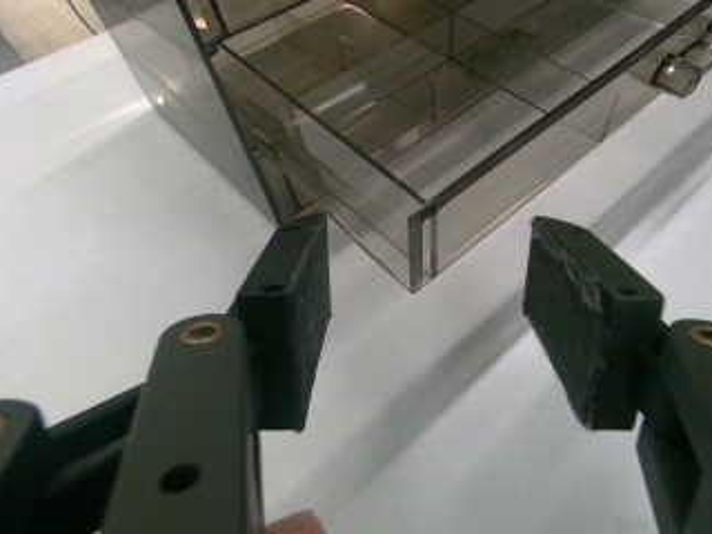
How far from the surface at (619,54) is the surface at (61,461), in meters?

~0.264 meters

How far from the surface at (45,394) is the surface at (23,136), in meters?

~0.169 meters

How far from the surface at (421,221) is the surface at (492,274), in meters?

~0.069 meters

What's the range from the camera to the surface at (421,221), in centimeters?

That's 10.0 centimeters.

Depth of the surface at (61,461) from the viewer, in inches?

It's 2.7 inches away.

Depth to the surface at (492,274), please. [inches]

Close to 6.3 inches.

